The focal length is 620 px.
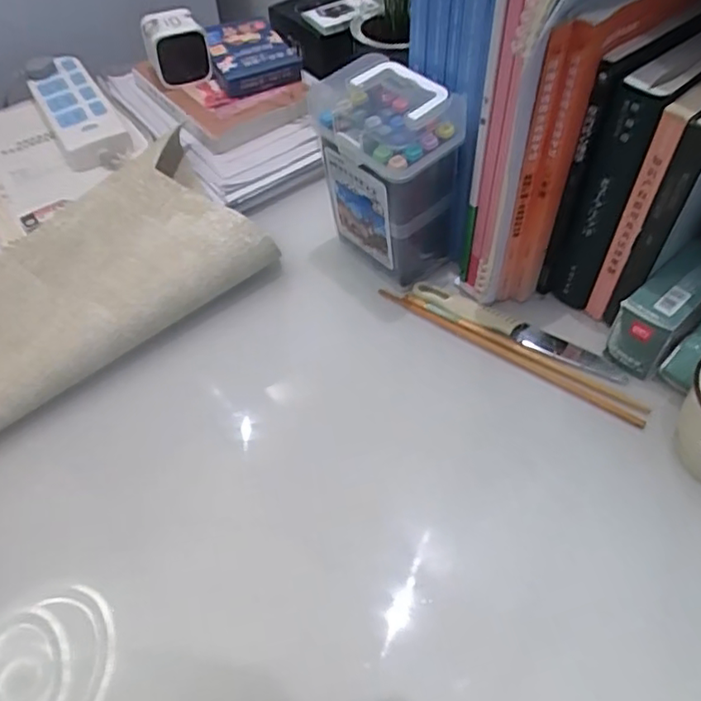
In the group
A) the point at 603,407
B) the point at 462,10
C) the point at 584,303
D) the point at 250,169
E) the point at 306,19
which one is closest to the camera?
the point at 462,10

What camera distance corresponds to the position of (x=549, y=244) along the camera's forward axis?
21.83 inches

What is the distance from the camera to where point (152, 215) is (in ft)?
2.01

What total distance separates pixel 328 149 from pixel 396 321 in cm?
16.9

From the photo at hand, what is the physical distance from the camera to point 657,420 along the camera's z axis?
1.667 ft

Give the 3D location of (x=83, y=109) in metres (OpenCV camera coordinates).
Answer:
(-0.324, -0.292, 0.753)

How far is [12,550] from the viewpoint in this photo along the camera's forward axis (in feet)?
1.69

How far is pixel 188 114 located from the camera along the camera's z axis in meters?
0.73

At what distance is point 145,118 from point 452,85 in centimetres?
46.7

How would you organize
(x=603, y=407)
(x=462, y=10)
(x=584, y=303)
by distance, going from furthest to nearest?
(x=584, y=303), (x=603, y=407), (x=462, y=10)

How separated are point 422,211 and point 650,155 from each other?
7.05 inches

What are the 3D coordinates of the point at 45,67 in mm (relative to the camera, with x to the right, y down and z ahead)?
(-395, -367, 805)

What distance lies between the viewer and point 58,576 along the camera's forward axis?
51.9 centimetres

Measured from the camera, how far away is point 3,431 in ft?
1.71

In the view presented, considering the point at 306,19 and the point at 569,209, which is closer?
the point at 569,209

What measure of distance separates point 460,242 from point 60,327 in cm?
37.2

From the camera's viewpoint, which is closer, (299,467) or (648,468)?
(648,468)

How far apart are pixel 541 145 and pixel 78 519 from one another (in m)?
0.48

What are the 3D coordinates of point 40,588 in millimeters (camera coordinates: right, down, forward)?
(-256, 196, 511)

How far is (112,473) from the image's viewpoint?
0.54 meters

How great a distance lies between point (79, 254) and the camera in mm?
592

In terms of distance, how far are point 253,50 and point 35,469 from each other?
53.7 centimetres

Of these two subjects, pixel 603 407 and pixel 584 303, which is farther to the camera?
pixel 584 303
